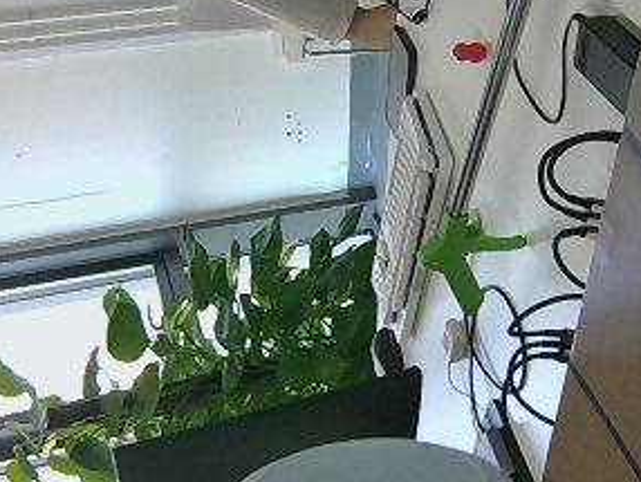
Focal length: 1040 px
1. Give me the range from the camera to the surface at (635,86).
678mm.
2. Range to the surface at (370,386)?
1067mm.
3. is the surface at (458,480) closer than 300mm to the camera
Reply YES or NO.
YES.
